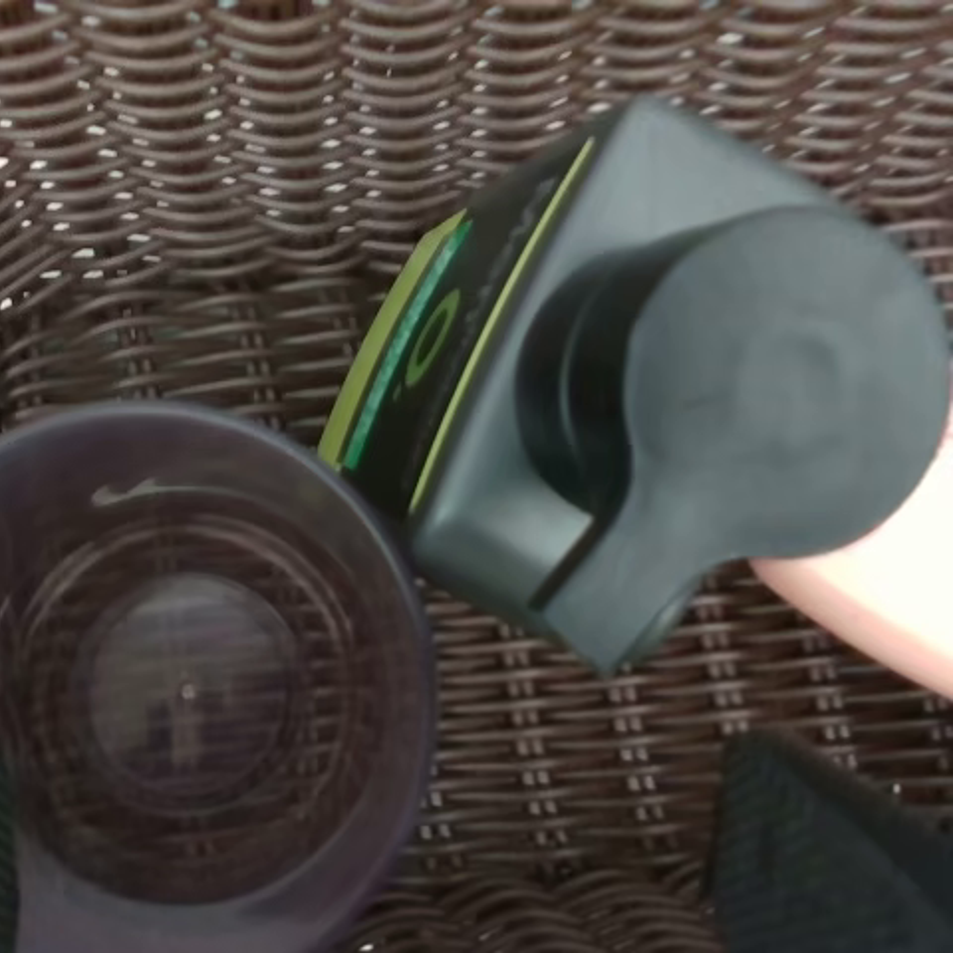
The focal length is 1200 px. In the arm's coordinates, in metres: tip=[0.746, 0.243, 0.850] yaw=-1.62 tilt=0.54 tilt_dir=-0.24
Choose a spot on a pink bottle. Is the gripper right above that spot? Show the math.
Pink bottle: at (874, 606)
Spot straight below the gripper: (283, 711)
Error right in the picture ≈ 0.097 m
Error up in the picture ≈ 0.018 m
Picture right, in the arm's axes = (cos(yaw), sin(yaw)) = (cos(-1.62), sin(-1.62)) = (-0.049, -0.999)
Picture up, in the arm's axes = (-sin(yaw), cos(yaw)) = (0.999, -0.049)
Move = error right * picture right + error up * picture up = 0.097 * (-0.049, -0.999) + 0.018 * (0.999, -0.049) = (0.013, -0.098) m
Goal = tip + move = (0.746, 0.243) + (0.013, -0.098) = (0.759, 0.145) m
Distance to move = sqrt(0.013^2 + (-0.098)^2) = 0.099 m
Lined up (within 0.02 m)? 0.099 >= 0.02, so no
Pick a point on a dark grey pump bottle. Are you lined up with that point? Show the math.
Dark grey pump bottle: at (636, 380)
Spot straight below the gripper: (283, 711)
Error right in the picture ≈ 0.022 m
Error up in the picture ≈ 0.036 m
Picture right, in the arm's axes = (cos(yaw), sin(yaw)) = (cos(-1.62), sin(-1.62)) = (-0.049, -0.999)
Picture up, in the arm's axes = (-sin(yaw), cos(yaw)) = (0.999, -0.049)
Move = error right * picture right + error up * picture up = 0.022 * (-0.049, -0.999) + 0.036 * (0.999, -0.049) = (0.035, -0.024) m
Goal = tip + move = (0.746, 0.243) + (0.035, -0.024) = (0.781, 0.219) m
Distance to move = sqrt(0.035^2 + (-0.024)^2) = 0.042 m
Lined up (within 0.02 m)? 0.042 >= 0.02, so no
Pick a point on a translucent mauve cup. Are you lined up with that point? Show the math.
Translucent mauve cup: at (130, 678)
Spot straight below the gripper: (283, 711)
Error right in the picture ≈ -0.028 m
Error up in the picture ≈ 0.007 m
Picture right, in the arm's axes = (cos(yaw), sin(yaw)) = (cos(-1.62), sin(-1.62)) = (-0.049, -0.999)
Picture up, in the arm's axes = (-sin(yaw), cos(yaw)) = (0.999, -0.049)
Move = error right * picture right + error up * picture up = -0.028 * (-0.049, -0.999) + 0.007 * (0.999, -0.049) = (0.008, 0.028) m
Goal = tip + move = (0.746, 0.243) + (0.008, 0.028) = (0.754, 0.271) m
Distance to move = sqrt(0.008^2 + 0.028^2) = 0.029 m
Lined up (within 0.02 m)? 0.029 >= 0.02, so no
